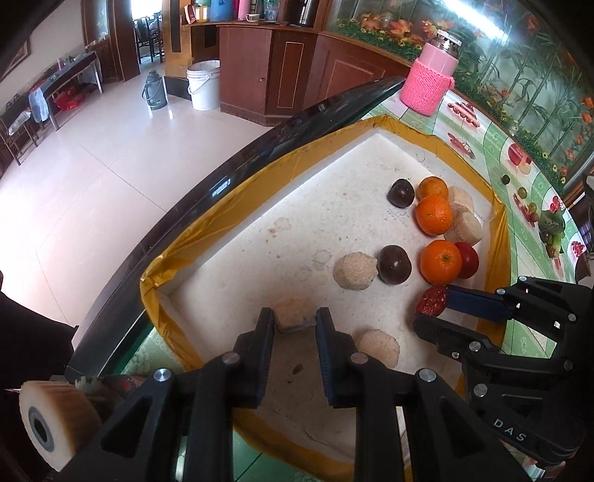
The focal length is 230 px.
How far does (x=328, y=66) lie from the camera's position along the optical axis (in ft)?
3.104

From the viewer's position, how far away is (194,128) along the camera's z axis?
128.9cm

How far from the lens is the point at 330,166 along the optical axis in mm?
194

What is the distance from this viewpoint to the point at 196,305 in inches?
4.94

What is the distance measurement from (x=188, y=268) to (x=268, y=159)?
4.66 inches

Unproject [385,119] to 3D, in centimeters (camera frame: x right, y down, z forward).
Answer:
(10.7, -15.8, 21.4)

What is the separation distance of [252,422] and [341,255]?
0.118 m

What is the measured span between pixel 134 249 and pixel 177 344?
108 millimetres

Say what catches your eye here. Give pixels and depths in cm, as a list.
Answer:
- beige chunk (293,317): 11.4 cm
- white bucket (202,85): 120.1 cm
- white tray (238,223): 14.0 cm
- pink knitted sleeve (429,83): 25.4 cm

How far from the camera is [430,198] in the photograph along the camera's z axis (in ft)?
0.538

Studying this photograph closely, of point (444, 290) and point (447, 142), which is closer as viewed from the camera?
point (444, 290)

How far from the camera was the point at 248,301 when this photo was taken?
13.2 centimetres

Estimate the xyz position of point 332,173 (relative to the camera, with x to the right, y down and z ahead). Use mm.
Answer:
(35, -72, 190)

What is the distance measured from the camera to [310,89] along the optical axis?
1.127 meters

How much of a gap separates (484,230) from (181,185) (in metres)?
1.231

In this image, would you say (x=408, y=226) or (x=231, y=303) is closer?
(x=231, y=303)

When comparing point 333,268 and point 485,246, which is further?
point 485,246

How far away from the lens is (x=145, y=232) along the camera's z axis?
91.9 cm
